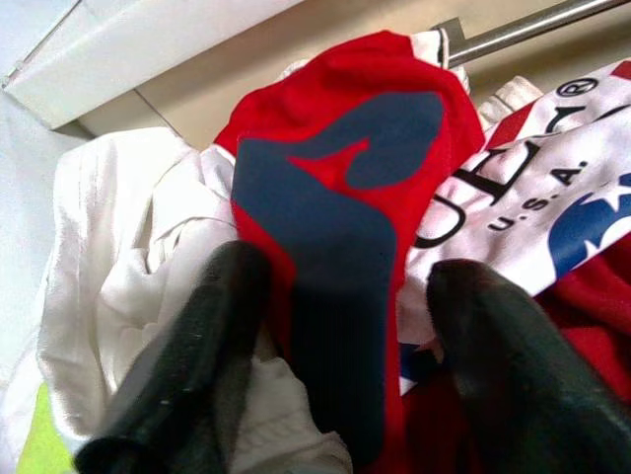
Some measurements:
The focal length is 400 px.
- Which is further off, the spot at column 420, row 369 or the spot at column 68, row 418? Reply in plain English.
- My answer is the spot at column 420, row 369.
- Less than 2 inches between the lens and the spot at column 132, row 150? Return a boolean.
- false
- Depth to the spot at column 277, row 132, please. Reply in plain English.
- The depth is 6 inches.
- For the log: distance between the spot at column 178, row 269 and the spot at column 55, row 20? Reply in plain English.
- Around 11 inches, point to point.
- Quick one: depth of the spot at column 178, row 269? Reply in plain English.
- The spot at column 178, row 269 sits about 4 inches away.
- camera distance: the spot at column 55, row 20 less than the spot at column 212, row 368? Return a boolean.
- false
